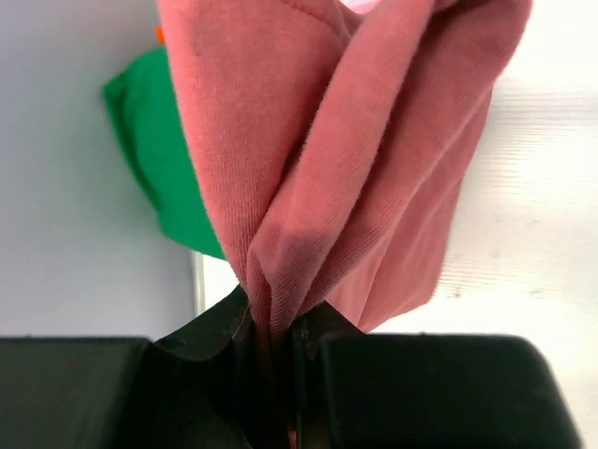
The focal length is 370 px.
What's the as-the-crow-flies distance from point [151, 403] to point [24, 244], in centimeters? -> 36.8 cm
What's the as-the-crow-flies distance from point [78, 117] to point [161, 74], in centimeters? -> 9.6 cm
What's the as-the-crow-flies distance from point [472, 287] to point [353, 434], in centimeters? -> 32.7 cm
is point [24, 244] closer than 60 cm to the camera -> Yes
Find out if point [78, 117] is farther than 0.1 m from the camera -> Yes
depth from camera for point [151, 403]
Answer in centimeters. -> 3.9 cm
